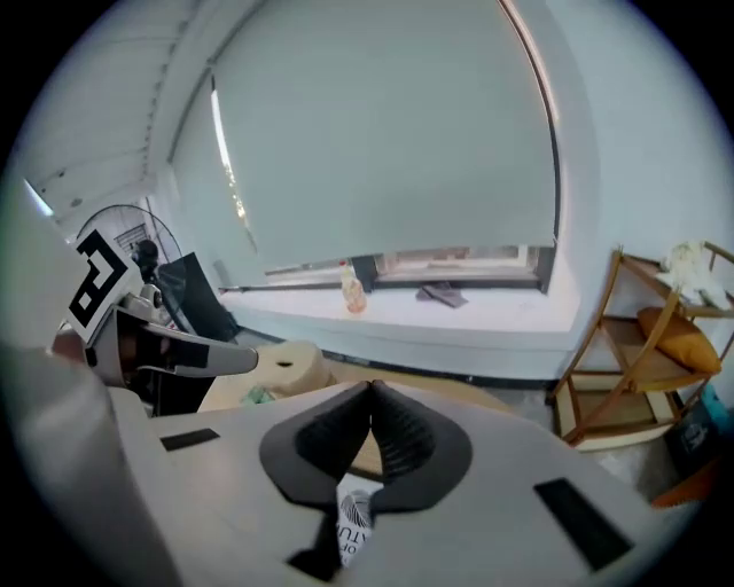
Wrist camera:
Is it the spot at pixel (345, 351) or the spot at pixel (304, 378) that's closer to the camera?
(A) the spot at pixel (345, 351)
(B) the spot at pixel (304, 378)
B
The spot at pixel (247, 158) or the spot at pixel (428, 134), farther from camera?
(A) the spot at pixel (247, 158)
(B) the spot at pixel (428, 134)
A
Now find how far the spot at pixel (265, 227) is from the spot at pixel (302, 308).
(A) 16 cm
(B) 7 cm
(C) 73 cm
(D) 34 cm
C
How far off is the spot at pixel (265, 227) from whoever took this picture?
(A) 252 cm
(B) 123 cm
B
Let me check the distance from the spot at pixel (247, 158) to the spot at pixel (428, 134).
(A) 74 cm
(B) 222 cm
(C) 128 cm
C
